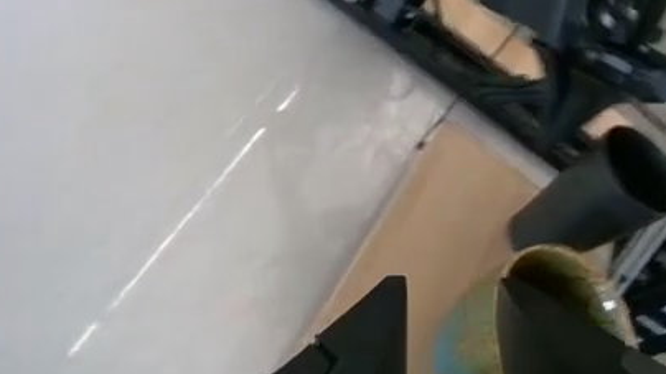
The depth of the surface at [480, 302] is 0.324 meters.
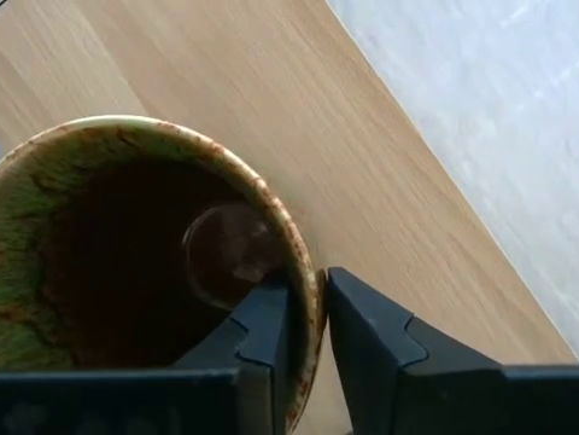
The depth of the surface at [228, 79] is 0.205 meters.
